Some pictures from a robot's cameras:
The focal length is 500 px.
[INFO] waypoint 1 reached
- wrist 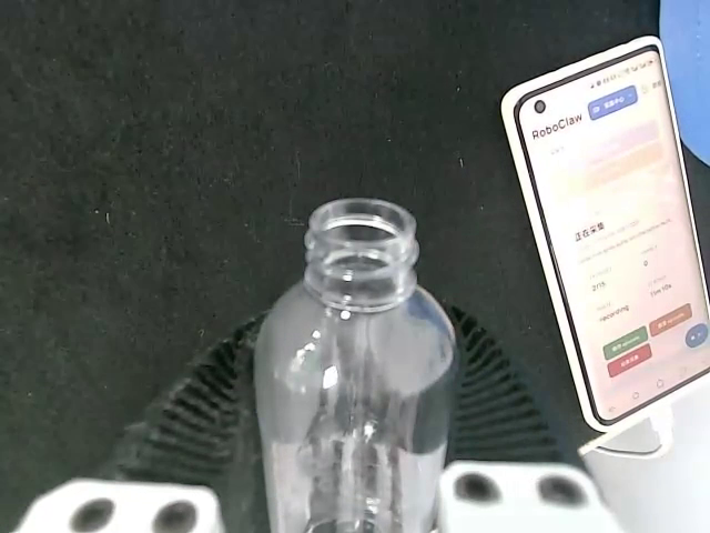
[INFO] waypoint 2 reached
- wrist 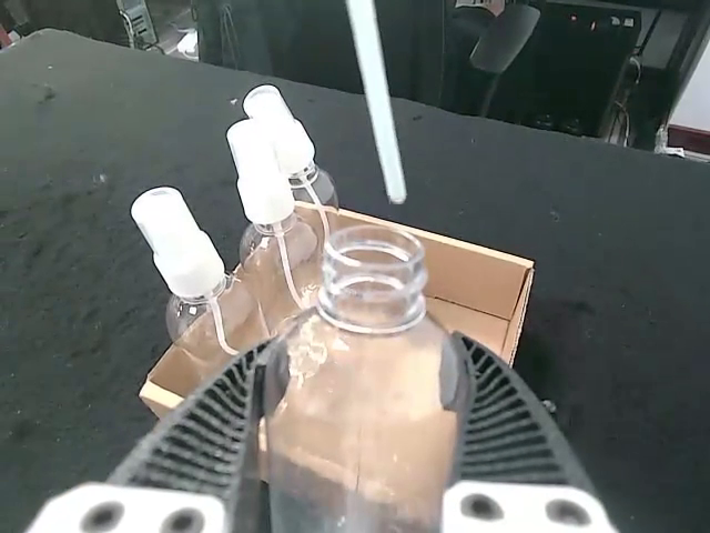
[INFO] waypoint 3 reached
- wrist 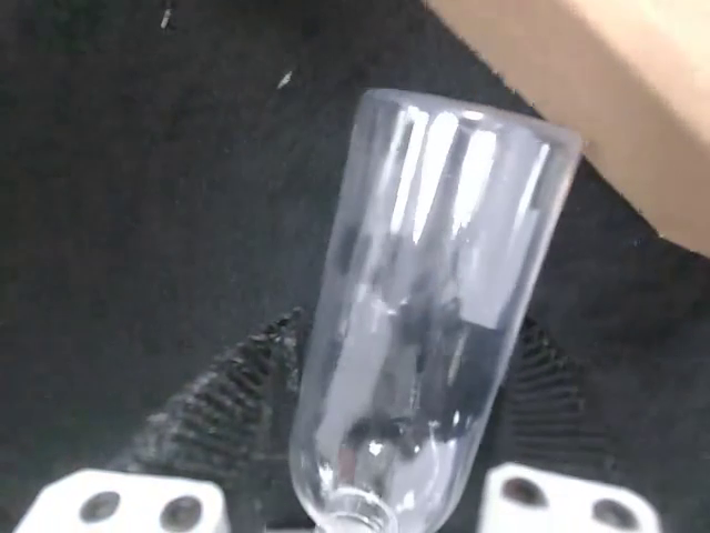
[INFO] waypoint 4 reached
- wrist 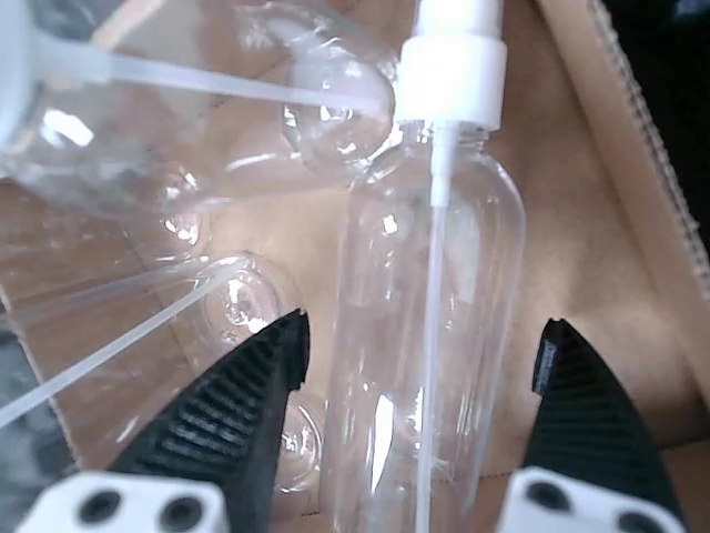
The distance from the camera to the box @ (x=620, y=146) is 9.5 centimeters.
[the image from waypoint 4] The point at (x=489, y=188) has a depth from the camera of 12.9 centimeters.
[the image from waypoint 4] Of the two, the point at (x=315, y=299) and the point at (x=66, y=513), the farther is the point at (x=315, y=299).
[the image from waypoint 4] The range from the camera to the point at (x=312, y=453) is 17.2 centimeters.
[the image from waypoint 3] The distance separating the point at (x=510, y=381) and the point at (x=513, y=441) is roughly 1.6 centimeters.
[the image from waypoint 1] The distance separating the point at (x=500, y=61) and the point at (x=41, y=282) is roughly 18.1 centimeters.
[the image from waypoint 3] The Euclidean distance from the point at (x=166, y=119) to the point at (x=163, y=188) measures 1.6 centimeters.
